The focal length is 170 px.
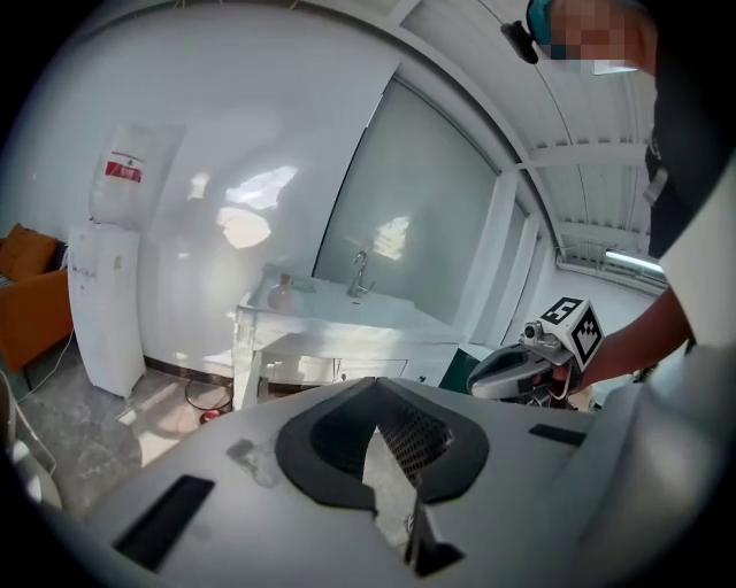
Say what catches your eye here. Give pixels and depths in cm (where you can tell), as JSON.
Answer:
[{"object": "water dispenser", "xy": [101, 309]}, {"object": "vanity", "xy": [335, 327], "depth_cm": 49.5}]

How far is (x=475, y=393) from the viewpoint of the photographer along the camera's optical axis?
17.3 centimetres

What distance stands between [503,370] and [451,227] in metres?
1.528

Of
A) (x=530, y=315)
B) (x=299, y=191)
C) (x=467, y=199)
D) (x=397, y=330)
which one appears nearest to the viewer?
(x=397, y=330)

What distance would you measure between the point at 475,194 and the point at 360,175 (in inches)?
48.57

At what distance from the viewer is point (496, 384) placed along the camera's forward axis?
0.532 feet

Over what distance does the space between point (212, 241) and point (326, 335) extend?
75.5 cm

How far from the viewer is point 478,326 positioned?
6.713 ft

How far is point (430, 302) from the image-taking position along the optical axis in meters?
1.528

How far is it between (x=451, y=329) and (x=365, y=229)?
819 mm

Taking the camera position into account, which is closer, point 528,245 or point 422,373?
point 422,373

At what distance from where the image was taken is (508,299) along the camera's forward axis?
2.145 meters

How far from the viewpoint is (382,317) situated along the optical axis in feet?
2.866

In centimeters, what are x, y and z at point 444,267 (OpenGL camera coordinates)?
(66.9, 24.2, -149.7)

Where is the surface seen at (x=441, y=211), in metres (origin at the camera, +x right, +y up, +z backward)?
(0.591, 0.690, -1.326)

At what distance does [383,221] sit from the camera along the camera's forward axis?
3.759 ft

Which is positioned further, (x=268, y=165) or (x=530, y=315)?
(x=530, y=315)

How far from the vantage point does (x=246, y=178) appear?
25.43 inches
